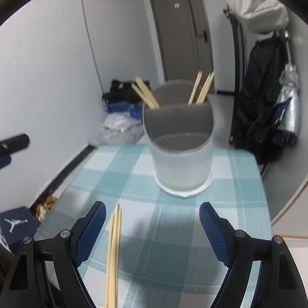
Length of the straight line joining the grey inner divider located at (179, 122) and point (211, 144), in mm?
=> Around 64mm.
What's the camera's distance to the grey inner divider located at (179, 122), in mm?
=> The grey inner divider located at (179, 122) sits about 229mm away.
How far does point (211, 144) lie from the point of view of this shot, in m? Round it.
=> Approximately 0.20m.
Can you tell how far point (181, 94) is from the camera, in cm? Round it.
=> 24cm or so.
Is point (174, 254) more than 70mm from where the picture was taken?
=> Yes.
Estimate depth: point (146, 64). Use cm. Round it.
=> The depth is 190cm.
